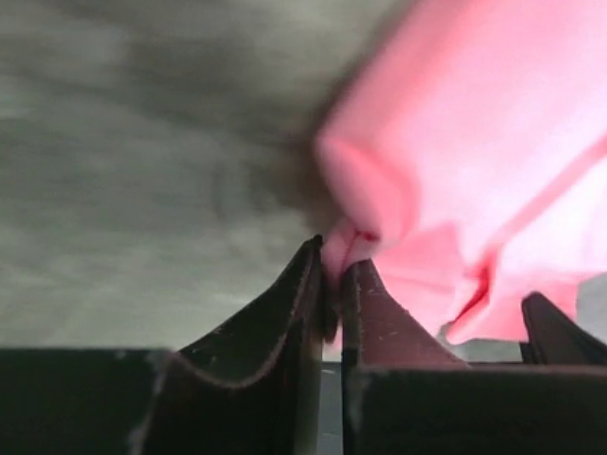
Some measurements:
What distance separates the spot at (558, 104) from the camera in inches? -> Roughly 6.7 inches
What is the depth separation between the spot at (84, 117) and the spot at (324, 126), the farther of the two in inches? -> Roughly 1.1 inches
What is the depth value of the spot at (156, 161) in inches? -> Roughly 5.2 inches
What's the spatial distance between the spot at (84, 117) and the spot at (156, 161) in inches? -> Roughly 0.8 inches
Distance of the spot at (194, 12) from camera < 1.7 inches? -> No
